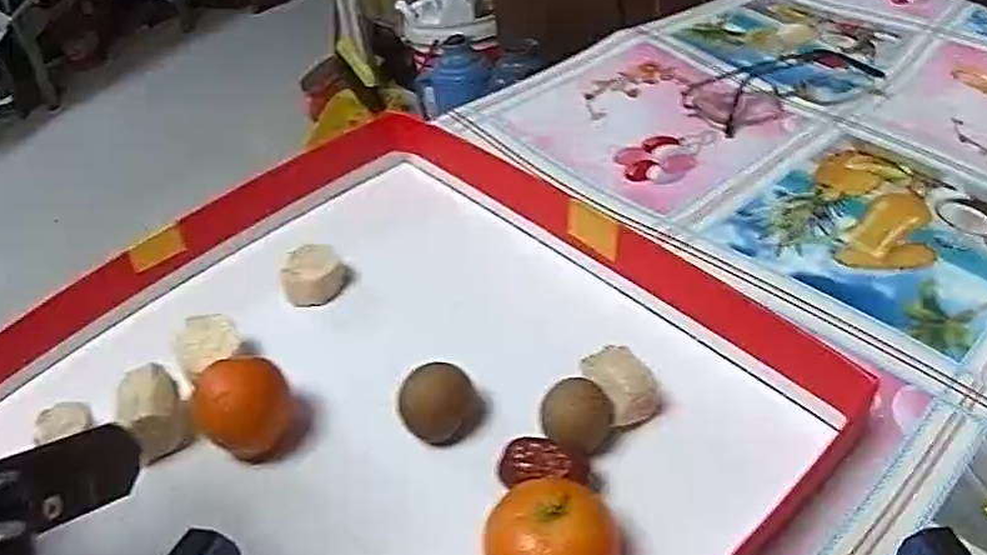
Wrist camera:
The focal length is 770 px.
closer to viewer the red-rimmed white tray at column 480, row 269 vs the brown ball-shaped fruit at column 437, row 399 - The brown ball-shaped fruit.
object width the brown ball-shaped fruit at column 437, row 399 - 25 mm.
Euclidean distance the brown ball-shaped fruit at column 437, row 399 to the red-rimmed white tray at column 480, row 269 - 83 mm.
